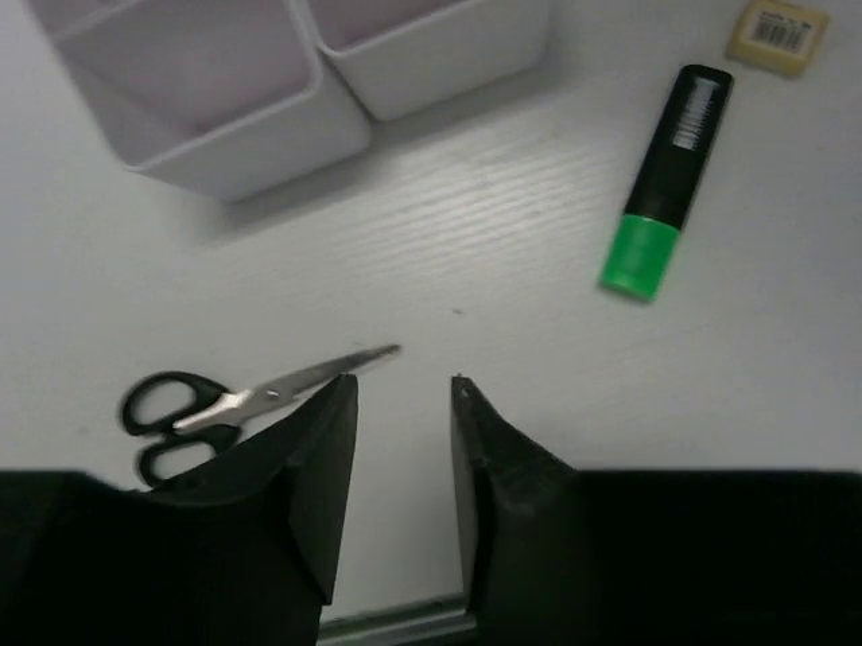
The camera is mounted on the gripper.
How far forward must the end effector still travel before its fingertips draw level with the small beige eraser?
15.8 cm.
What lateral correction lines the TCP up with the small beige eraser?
15.7 cm right.
